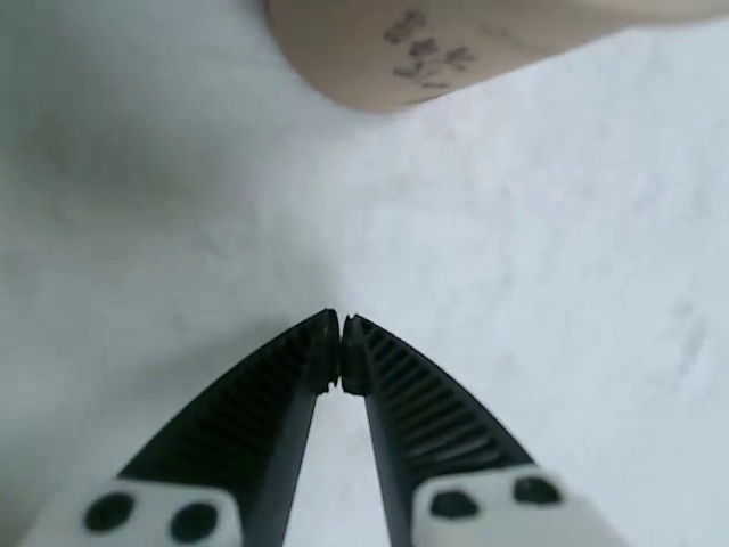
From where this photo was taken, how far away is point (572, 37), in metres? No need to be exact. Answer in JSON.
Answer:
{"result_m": 0.07}
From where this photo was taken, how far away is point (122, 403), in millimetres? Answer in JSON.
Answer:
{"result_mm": 146}
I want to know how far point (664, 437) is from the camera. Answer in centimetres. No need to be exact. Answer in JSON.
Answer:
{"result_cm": 20}
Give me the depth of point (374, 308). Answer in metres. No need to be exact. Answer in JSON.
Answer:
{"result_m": 0.17}
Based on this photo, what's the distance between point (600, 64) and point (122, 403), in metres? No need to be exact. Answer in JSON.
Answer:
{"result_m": 0.19}
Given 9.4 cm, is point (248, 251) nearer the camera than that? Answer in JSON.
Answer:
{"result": false}
